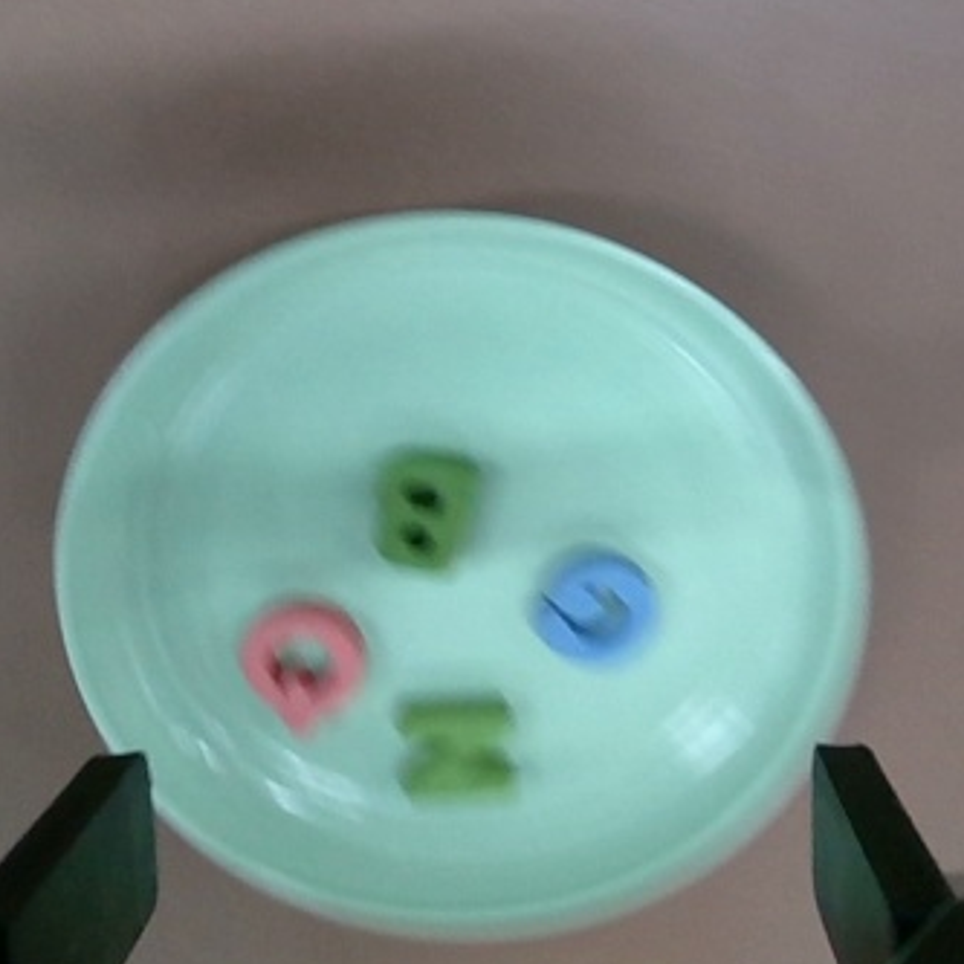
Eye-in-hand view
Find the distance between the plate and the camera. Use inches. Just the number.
10.9
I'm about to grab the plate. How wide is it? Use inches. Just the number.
7.8
